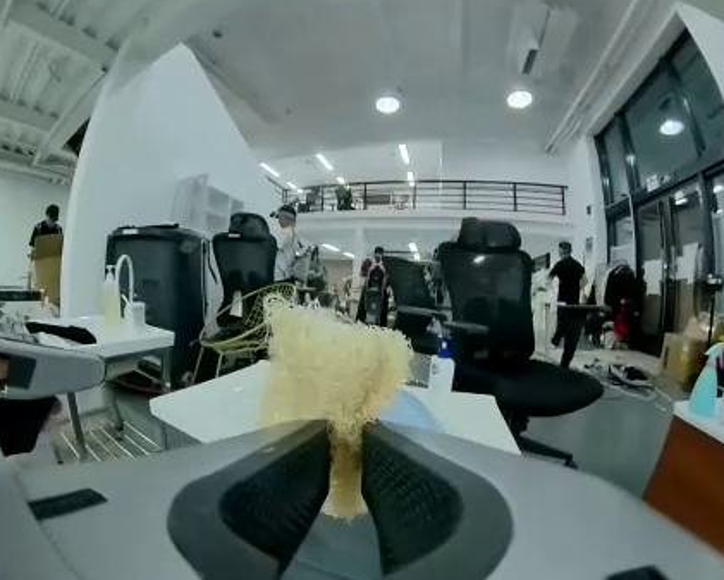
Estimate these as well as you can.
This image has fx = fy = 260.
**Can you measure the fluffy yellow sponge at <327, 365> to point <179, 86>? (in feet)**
12.3 feet

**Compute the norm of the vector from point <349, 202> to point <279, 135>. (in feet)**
9.4 feet

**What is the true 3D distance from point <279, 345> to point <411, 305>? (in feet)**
5.2 feet

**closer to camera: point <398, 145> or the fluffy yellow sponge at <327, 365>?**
The fluffy yellow sponge at <327, 365>

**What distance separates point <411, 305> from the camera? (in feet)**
5.4 feet

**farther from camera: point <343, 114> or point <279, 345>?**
Point <343, 114>

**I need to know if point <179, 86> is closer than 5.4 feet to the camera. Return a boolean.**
False

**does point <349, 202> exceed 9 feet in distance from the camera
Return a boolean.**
True

